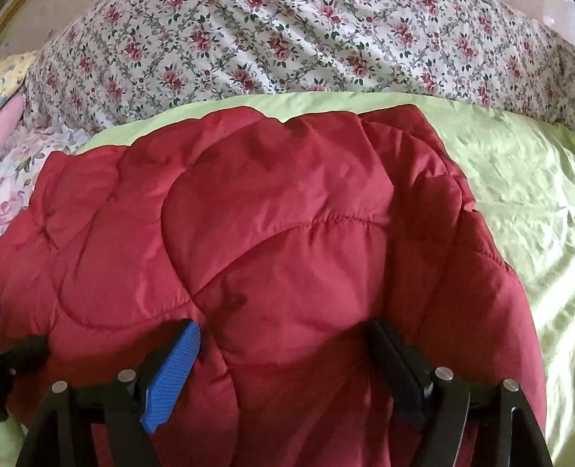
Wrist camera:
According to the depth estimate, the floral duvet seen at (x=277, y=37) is 359 millimeters from the camera.
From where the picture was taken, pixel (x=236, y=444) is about 74 millimeters away.
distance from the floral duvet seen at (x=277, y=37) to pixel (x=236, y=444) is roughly 508 millimeters
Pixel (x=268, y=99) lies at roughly 418 millimeters from the camera.
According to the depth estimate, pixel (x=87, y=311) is 104 millimeters from the camera.
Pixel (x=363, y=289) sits 108 millimeters from the camera.
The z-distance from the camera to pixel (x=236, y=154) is 151 millimeters.
